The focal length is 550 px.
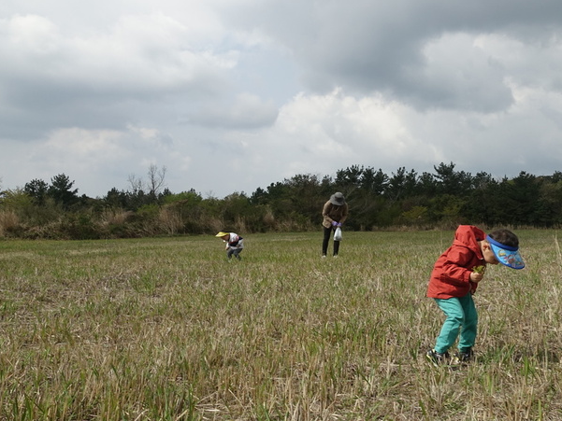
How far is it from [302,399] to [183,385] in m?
1.04

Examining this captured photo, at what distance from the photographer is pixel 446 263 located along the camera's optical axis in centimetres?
506

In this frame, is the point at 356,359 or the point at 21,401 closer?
the point at 21,401

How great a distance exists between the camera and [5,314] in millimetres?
7949

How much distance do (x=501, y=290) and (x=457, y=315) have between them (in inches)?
169

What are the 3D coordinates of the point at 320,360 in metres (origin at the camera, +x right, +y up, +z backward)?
(0.35, -1.31, -4.79)

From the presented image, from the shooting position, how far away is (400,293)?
8493 mm

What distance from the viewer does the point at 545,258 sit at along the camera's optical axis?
1362cm

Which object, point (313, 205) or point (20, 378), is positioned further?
point (313, 205)

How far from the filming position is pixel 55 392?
4.09m

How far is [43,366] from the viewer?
16.2ft

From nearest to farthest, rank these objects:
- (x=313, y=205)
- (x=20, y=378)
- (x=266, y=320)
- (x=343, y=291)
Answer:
(x=20, y=378) → (x=266, y=320) → (x=343, y=291) → (x=313, y=205)

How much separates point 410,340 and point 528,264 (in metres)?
7.46

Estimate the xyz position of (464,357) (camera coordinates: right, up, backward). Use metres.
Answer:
(1.73, -1.39, -5.12)

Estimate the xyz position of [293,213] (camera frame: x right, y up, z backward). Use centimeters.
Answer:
(107, -23, -4627)

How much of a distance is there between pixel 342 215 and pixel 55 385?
12.1m

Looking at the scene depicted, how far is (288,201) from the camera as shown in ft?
161

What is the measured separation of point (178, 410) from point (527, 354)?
3350 millimetres

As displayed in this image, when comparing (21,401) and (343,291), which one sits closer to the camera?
(21,401)

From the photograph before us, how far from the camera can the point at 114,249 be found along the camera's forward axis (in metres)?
22.5

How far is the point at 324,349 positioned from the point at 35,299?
585cm

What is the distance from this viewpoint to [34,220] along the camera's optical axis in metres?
36.4

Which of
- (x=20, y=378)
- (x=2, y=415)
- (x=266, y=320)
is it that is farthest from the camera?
(x=266, y=320)
